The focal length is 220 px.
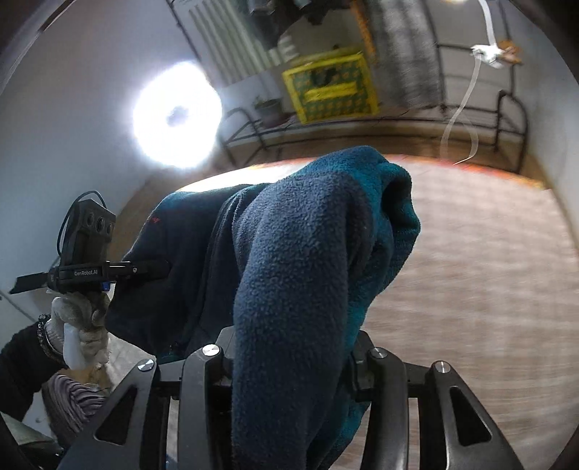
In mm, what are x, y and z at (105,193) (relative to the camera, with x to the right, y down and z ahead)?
(-2003, -604, 1760)

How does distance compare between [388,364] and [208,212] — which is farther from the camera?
[208,212]

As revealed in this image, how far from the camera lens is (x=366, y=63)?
594 millimetres

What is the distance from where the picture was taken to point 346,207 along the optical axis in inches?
2.78

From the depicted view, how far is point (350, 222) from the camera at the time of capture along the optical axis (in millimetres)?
72

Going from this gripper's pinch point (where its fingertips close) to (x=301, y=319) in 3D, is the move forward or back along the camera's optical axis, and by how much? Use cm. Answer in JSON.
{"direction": "back", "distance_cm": 6.9}

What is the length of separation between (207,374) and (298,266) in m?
0.051

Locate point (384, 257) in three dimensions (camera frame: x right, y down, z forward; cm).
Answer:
(4.2, 0.4, 9.3)

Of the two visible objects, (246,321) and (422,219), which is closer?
(246,321)

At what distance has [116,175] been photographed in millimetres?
1798

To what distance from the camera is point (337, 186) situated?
2.78 inches

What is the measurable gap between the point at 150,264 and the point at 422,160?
1.532ft

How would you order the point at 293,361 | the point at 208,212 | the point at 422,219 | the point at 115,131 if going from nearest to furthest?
the point at 293,361 < the point at 208,212 < the point at 422,219 < the point at 115,131

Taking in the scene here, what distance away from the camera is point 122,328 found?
0.605 ft

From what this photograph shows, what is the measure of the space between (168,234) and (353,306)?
0.197 m

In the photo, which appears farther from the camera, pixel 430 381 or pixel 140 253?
pixel 140 253

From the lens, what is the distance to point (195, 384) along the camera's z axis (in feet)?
0.193

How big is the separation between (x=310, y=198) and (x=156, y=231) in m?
0.205

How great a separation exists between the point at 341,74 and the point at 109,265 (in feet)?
3.121

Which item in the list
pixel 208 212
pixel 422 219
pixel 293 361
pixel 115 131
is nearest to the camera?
pixel 293 361

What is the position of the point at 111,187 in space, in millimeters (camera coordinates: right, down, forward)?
(-1945, -669, 1798)

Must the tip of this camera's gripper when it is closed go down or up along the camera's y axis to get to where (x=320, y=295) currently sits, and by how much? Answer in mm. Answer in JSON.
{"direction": "up", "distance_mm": 23}

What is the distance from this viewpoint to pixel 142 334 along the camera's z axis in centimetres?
19.3

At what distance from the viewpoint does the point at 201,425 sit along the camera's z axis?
4.3 cm

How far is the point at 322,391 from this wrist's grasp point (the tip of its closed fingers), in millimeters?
70

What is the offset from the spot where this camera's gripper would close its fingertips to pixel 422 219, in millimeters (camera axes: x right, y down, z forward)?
(184, -77, 142)

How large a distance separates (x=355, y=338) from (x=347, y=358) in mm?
10
